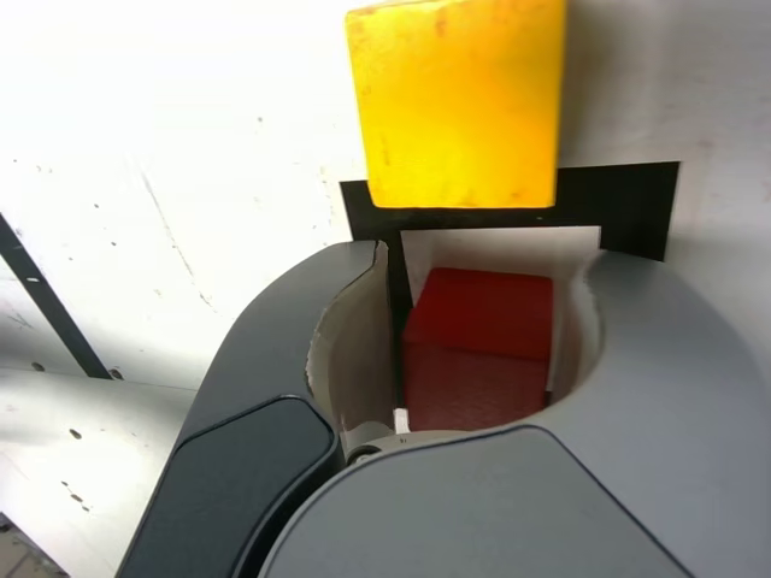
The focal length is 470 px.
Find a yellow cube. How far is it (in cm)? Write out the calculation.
Position in the image: (455, 77)
Edges: (358, 104), (558, 104)
Size in the image = 558 - 358 = 200 px
True size ~ 3.9 cm
Distance from the camera = focal length * true size / size in the image = 470 * 3.9 / 200 = 9.2 cm
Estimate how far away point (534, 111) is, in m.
0.089
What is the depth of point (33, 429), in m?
0.344
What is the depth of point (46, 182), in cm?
19.3
